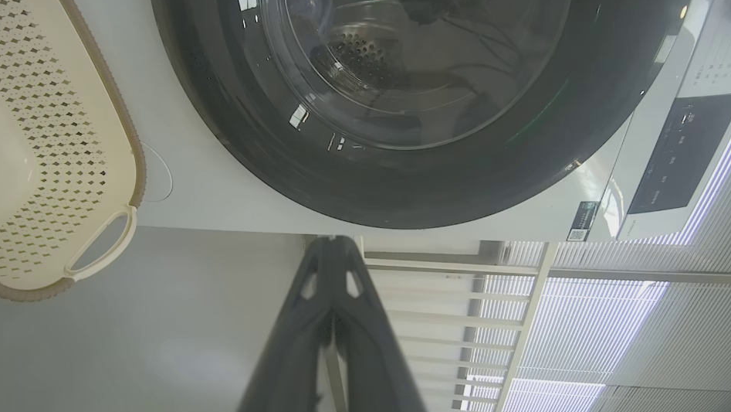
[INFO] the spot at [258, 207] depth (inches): 19.7
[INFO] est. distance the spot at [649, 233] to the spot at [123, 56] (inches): 25.8
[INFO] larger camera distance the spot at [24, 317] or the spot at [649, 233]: spot at [649, 233]
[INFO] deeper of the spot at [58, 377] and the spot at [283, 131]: spot at [58, 377]
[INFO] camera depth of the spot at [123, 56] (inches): 15.2
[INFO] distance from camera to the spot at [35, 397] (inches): 16.7
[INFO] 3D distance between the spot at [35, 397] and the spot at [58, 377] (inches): 1.3
